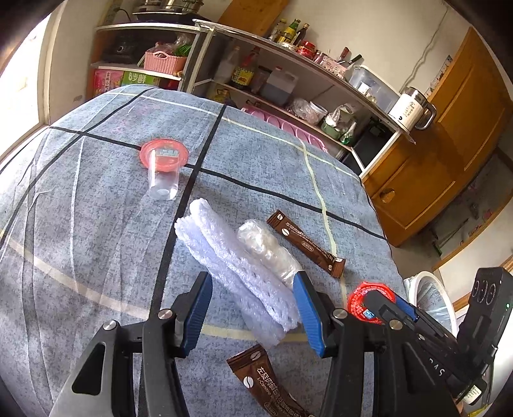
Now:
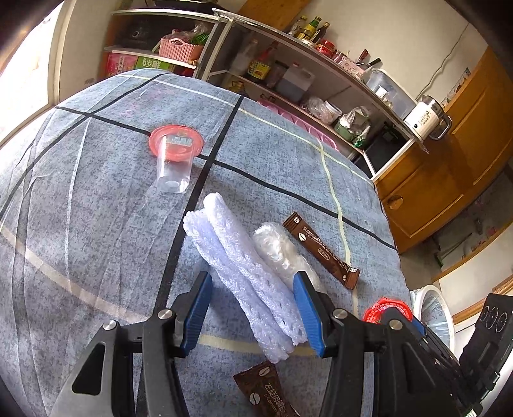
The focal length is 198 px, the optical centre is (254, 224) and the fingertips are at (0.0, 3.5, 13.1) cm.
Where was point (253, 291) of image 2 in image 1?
[242, 283]
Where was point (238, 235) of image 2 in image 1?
[222, 235]
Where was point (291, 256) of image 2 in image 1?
[273, 247]
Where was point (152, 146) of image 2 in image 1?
[143, 159]
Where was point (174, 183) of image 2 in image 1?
[164, 191]
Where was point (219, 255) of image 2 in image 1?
[208, 254]
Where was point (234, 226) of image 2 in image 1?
[218, 227]
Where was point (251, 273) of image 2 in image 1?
[238, 267]
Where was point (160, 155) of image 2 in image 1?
[150, 167]
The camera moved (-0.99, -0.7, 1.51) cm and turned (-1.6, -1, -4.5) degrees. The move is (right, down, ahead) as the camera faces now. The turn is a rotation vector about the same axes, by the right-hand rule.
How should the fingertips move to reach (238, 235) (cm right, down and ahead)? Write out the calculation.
Match in image 1: (222, 235)
Lens distortion: small
Corrected for the turn = (222, 235) rotated by (1.6, 1, 4.5) degrees = (225, 227)
Disparity in x = 225 - 238 = -13 px
Pixels from centre = 225 - 254 = -29 px
Depth = (focal length · move right - pixels from centre · move ahead) / disparity = (198 · (-0.99) - (-29) · 1.51) / (-13) = (-196.02 - (-43.79)) / (-13) = -152.23 / (-13) = 11.7 cm
Right of the camera = (x - centre x) · depth / focal length = (238 - 254) · 11.7 / 198 = -0.9 cm
Down from the camera = (y - centre y) · depth / focal length = (235 - 224) · 11.7 / 198 = 0.6 cm
Offset = (right, down, depth) - fingertips = (-0.9, 0.6, 11.7) - (0.0, 3.5, 13.1) = (-0.9, -2.9, -1.4) cm
If I closed now, would that point be between the fingertips? no
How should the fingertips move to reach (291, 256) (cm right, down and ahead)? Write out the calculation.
Match in image 1: (273, 247)
Lens distortion: small
Corrected for the turn = (273, 247) rotated by (1.6, 1, 4.5) degrees = (275, 243)
Disparity in x = 275 - 291 = -16 px
Pixels from centre = 275 - 254 = 21 px
Depth = (focal length · move right - pixels from centre · move ahead) / disparity = (198 · (-0.99) - 21 · 1.51) / (-16) = (-196.02 - 31.71) / (-16) = -227.73 / (-16) = 14.2 cm
Right of the camera = (x - centre x) · depth / focal length = (291 - 254) · 14.2 / 198 = 2.7 cm
Down from the camera = (y - centre y) · depth / focal length = (256 - 224) · 14.2 / 198 = 2.3 cm
Offset = (right, down, depth) - fingertips = (2.7, 2.3, 14.2) - (0.0, 3.5, 13.1) = (2.7, -1.2, 1.1) cm
If I closed now, would that point be between the fingertips? maybe
